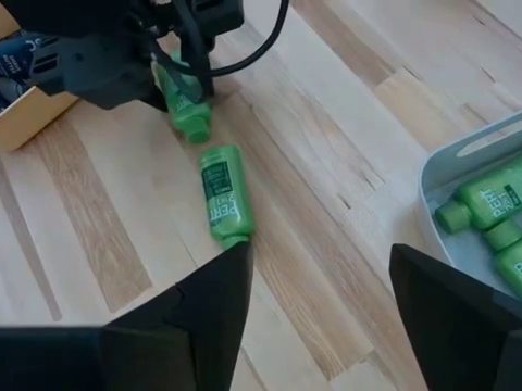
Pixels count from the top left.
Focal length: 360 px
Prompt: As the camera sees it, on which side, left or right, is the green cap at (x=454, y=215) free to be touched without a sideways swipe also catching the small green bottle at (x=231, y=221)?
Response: Right

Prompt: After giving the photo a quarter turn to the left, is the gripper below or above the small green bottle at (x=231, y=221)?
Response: Above

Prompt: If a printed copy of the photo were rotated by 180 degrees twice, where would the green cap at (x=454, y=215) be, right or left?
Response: Right

